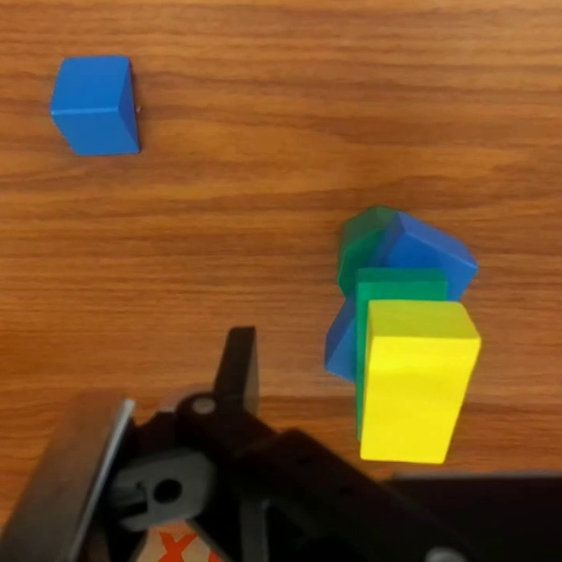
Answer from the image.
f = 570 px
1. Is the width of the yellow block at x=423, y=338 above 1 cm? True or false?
true
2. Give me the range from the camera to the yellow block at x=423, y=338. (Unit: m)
0.165
